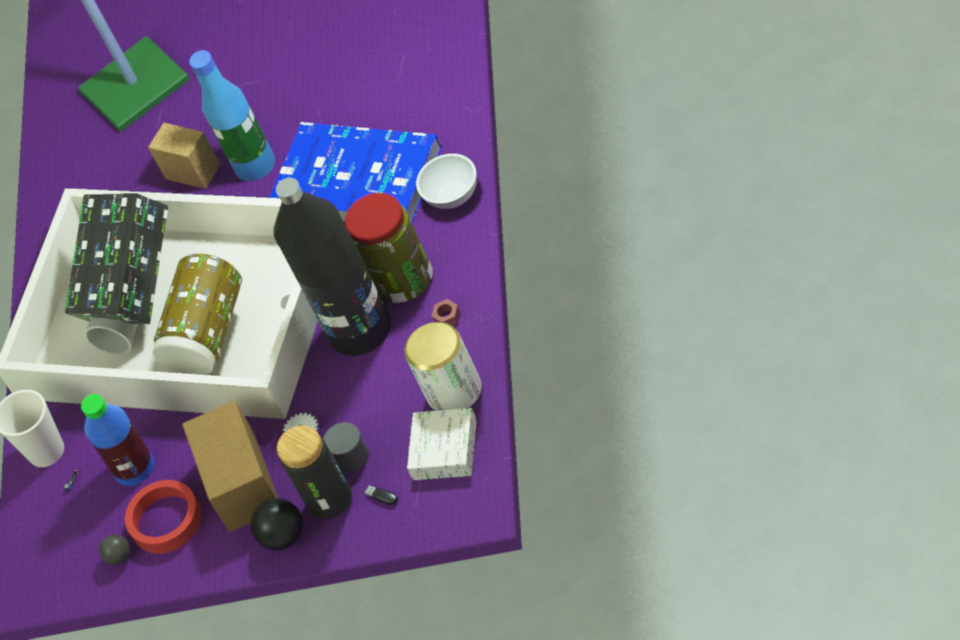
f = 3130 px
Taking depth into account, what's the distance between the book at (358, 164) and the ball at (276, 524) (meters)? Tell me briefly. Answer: Roughly 0.59 metres in a straight line.
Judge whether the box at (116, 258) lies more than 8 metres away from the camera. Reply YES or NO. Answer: NO.
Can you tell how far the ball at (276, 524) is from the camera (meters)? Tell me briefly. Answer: Around 3.93 metres.
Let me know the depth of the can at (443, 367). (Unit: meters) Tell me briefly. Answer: It's about 3.94 metres away.
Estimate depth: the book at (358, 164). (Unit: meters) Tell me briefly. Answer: Depth: 4.28 metres.
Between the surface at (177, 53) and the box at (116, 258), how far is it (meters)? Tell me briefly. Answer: Just about 0.48 metres.
